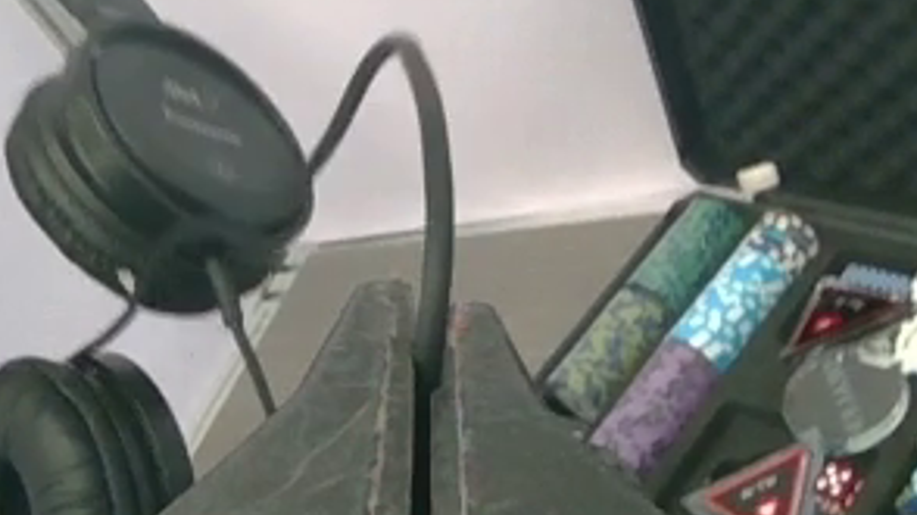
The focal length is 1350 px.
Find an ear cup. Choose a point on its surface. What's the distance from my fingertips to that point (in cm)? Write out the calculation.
Where the fingertips would meet: at (423, 330), depth ≈ 14.9 cm
Ear cup: at (160, 166), depth ≈ 29.9 cm
Ahead = object depth − fingertip depth = 29.9 − 14.9 = 15.0 cm
Right of the fingertips ≈ -6.1 cm
Down from the fingertips ≈ -1.8 cm
Distance = √(ahead² + right² + down²) = √(15.0² + (-6.1)² + (-1.8)²) = 16.3 cm
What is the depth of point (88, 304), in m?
1.000
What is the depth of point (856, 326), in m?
0.653
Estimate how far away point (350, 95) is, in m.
0.886
